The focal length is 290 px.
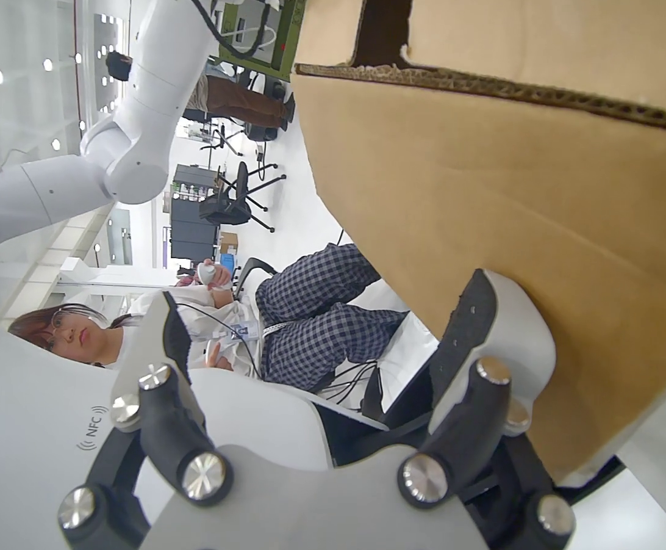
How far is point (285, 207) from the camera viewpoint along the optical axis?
275.4cm

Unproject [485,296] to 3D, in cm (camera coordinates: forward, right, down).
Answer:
(9.0, 4.7, 0.7)

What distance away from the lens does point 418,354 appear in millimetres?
676

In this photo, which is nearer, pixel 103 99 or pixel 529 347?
pixel 529 347

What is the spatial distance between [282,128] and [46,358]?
3.21m

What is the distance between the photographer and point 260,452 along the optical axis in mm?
276

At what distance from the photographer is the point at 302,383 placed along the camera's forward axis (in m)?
0.84

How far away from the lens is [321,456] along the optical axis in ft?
1.04

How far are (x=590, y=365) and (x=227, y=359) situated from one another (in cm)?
89.0

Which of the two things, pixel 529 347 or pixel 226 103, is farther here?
pixel 226 103

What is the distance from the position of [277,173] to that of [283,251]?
3.172ft

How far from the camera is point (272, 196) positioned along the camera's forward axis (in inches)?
126.10

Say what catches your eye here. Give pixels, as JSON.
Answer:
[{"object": "cardboard wall", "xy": [526, 180]}]

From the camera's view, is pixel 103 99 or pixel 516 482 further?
pixel 103 99

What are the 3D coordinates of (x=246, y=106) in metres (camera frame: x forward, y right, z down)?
(2.799, -0.868, -1.641)

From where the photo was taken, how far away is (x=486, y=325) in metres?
0.08

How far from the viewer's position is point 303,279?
863 mm

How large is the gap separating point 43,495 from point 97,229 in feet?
21.75
